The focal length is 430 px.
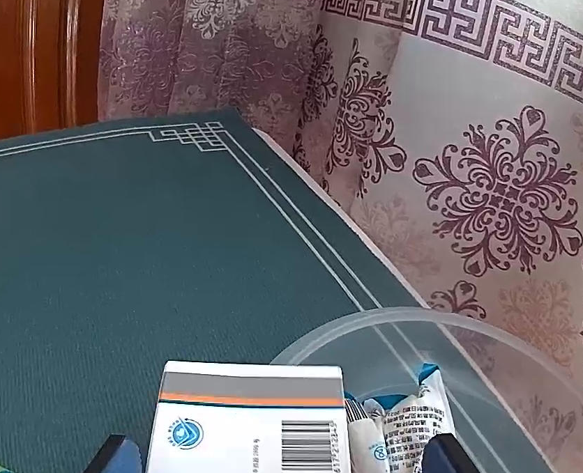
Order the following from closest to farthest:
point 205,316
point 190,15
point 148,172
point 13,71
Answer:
1. point 205,316
2. point 148,172
3. point 190,15
4. point 13,71

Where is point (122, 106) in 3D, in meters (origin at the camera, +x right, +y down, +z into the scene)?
(-0.184, -0.151, 0.439)

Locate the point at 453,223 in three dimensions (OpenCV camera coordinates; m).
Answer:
(0.125, -0.014, 0.319)

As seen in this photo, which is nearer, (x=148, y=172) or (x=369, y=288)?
(x=369, y=288)

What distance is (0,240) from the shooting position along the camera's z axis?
257 millimetres

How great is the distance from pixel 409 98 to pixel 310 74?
22.9 centimetres

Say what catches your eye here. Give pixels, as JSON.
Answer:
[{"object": "clear bowl", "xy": [512, 336]}]

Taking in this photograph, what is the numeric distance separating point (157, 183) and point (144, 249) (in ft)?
0.294

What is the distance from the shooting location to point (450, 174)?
0.986 feet

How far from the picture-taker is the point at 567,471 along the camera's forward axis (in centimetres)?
18.8

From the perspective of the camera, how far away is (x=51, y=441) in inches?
6.14

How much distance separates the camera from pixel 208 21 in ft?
1.369

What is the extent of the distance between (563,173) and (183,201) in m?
0.291

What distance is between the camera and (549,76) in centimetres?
25.1

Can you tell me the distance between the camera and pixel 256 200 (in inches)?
13.95

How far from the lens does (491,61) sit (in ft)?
0.827

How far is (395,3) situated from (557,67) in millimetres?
156

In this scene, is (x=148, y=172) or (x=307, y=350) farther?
(x=148, y=172)
